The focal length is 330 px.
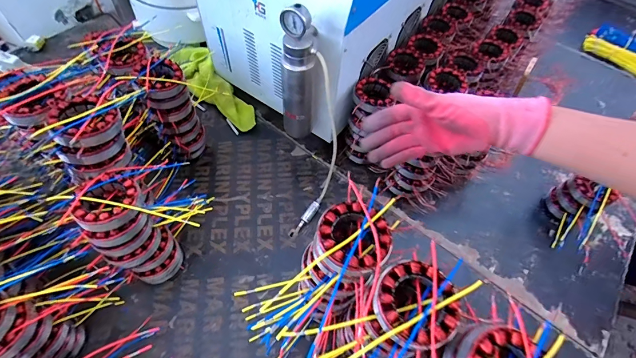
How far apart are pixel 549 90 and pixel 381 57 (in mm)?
587

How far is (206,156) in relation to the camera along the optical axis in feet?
2.53

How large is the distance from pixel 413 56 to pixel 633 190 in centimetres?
52.1

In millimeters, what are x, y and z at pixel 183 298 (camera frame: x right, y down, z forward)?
(-243, 217, 603)

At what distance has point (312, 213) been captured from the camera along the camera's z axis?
687mm

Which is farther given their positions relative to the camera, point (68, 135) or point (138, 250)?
point (138, 250)

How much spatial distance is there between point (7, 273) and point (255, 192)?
413 millimetres

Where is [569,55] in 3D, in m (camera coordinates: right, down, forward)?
(0.738, -0.363, 0.973)

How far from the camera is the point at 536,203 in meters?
0.75

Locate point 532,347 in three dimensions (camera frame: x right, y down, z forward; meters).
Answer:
(0.206, 0.163, 0.320)

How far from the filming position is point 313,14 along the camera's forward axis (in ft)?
1.79

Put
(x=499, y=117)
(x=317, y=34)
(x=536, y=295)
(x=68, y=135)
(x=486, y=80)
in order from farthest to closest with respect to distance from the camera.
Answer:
1. (x=486, y=80)
2. (x=536, y=295)
3. (x=317, y=34)
4. (x=68, y=135)
5. (x=499, y=117)

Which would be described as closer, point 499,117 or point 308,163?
point 499,117

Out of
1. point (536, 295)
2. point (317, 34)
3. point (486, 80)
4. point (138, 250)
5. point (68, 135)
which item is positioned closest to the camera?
point (68, 135)

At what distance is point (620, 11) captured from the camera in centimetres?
110.4

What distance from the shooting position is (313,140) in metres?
0.80

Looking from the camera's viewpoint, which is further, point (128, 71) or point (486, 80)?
point (486, 80)

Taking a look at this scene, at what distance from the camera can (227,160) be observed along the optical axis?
76.7cm

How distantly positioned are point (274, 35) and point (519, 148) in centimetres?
47.1

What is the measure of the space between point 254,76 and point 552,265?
2.448 feet

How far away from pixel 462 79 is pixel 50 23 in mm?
1171

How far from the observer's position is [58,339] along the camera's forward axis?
486mm

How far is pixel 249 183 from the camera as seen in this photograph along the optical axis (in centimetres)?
73.7
